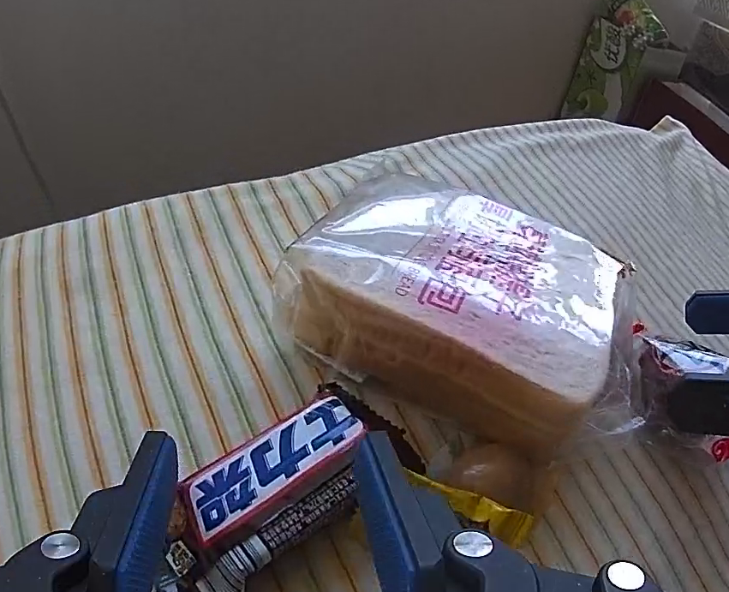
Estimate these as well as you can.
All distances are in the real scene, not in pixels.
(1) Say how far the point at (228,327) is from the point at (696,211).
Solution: 31.9 centimeters
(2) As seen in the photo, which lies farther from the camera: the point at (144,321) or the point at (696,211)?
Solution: the point at (696,211)
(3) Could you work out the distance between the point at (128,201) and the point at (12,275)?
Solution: 43.1 centimeters
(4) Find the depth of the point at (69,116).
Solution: 46.1 centimeters
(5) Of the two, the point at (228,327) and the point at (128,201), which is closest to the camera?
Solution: the point at (228,327)
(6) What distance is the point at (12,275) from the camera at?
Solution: 17.2 centimeters
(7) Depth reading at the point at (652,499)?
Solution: 16.4 centimeters
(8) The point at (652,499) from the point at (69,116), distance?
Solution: 56.8 centimeters
